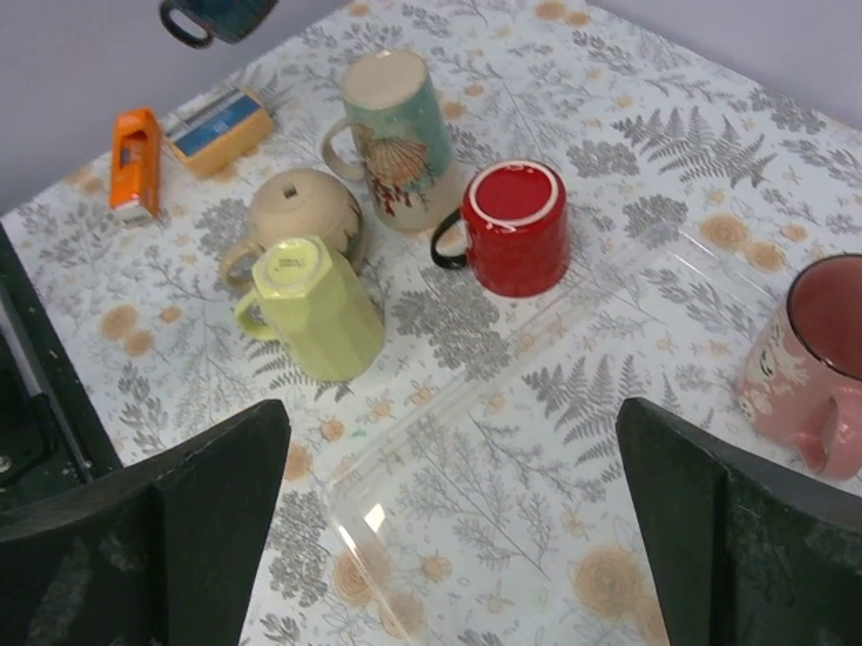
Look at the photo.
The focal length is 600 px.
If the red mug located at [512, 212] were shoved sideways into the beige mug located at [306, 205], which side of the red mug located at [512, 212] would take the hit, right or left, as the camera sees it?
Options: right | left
left

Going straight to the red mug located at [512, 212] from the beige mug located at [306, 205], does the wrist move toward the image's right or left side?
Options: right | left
right

